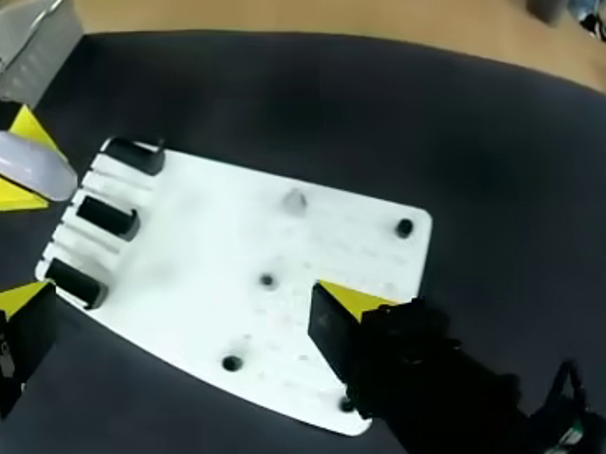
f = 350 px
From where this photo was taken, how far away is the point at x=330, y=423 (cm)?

Approximately 20.4 centimetres.

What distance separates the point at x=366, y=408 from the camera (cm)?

I'd estimate 7.9 centimetres.

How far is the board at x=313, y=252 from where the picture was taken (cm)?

Its depth is about 24.5 centimetres.

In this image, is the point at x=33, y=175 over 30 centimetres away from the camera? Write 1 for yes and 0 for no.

0

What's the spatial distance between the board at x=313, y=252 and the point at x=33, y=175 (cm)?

roughly 18.2 centimetres

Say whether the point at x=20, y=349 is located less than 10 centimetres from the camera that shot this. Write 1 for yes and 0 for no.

1

